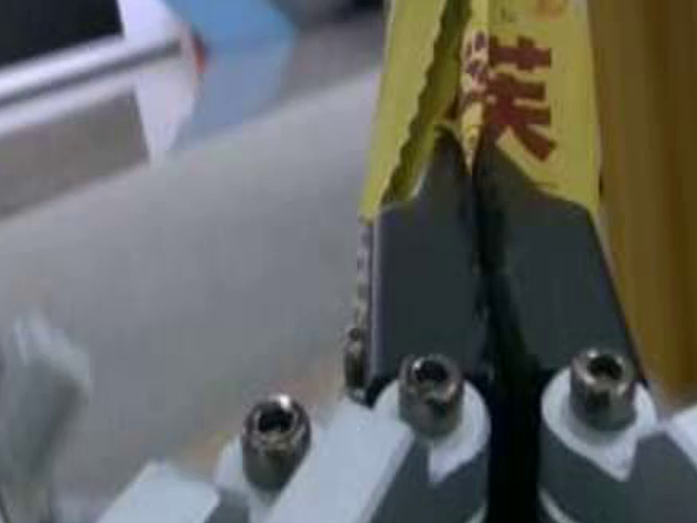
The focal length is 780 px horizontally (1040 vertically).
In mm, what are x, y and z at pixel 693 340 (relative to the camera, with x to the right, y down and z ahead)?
(471, 81, 1042)

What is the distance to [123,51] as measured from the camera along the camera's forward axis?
15.871ft

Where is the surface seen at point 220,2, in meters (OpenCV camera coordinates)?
(-0.789, -1.208, 4.796)

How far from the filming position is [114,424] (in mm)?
1360

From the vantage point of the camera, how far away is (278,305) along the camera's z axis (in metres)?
1.61

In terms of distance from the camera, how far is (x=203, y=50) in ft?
16.36

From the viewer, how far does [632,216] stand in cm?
93.0

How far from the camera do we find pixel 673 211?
98.5 centimetres

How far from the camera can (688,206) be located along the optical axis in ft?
3.32

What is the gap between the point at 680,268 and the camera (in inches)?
39.74

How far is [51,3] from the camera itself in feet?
15.18
